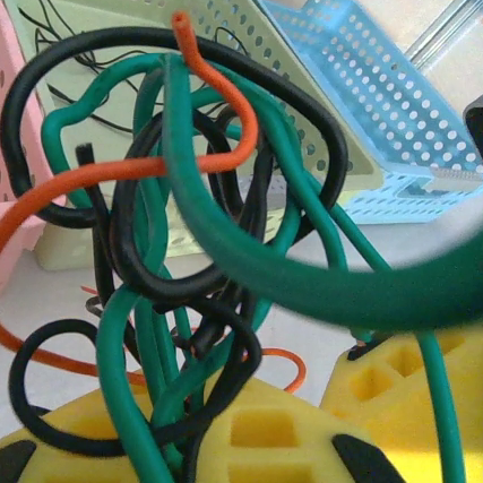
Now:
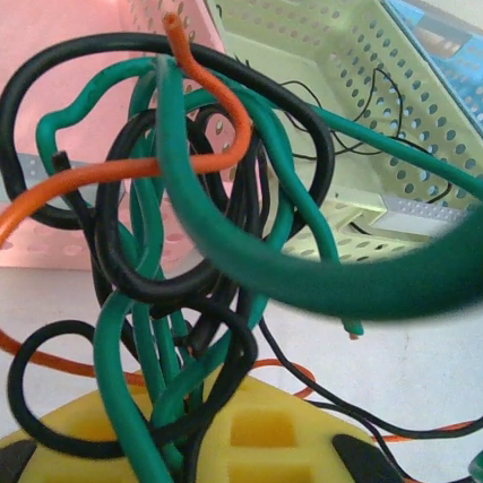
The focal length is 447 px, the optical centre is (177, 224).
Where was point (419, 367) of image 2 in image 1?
[288, 332]
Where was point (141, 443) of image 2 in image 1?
on the gripper
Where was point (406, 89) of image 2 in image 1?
[250, 47]
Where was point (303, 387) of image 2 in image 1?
hidden
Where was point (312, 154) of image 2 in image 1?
hidden
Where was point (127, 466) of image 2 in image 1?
on the gripper
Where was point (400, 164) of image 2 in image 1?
hidden
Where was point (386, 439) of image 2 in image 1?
hidden
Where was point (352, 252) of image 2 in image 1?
hidden
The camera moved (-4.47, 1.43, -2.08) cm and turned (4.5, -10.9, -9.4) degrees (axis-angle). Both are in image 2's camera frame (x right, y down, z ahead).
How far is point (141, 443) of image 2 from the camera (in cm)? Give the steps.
Match in image 1: it moves with the camera, so can't triangulate
Estimated depth ≈ 5.5 cm
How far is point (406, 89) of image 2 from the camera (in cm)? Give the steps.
Match in image 1: (250, 47)
Lens distortion: small
Without the rotation = (250, 47) rotated by (-4.5, 10.9, 9.4) degrees = (364, 99)
Shift in x = 364 − 406 = -42 px
Pixels from centre = 364 − 177 = 187 px
Depth = (focal length × move right − pixels from centre × move ahead) / shift = (447 × (-4.47) − 187 × (-2.08)) / (-42) = (-1998.09 − (-388.96)) / (-42) = -1609.13 / (-42) = 38.3 cm
